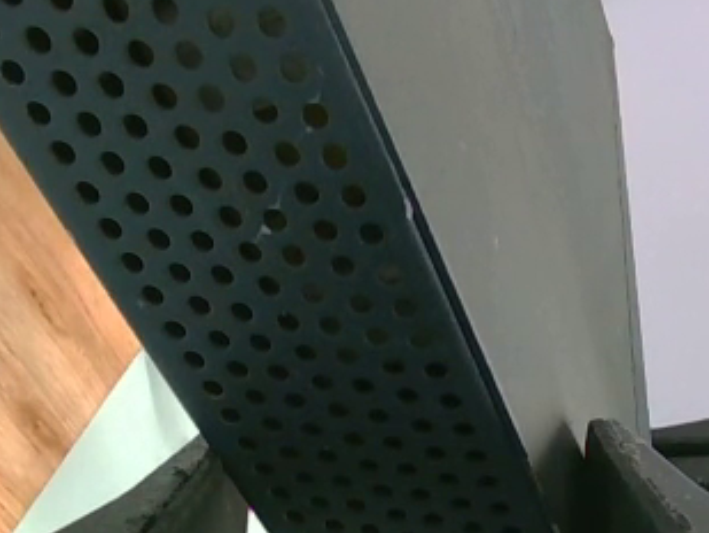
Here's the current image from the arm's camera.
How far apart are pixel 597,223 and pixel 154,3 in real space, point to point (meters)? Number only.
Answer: 0.178
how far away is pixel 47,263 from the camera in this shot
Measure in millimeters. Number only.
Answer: 501
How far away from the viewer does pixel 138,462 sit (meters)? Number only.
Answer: 0.539
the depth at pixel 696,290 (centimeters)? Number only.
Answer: 88.9
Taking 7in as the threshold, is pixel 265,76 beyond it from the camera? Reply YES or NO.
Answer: NO
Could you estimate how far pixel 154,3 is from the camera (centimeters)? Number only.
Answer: 9.5
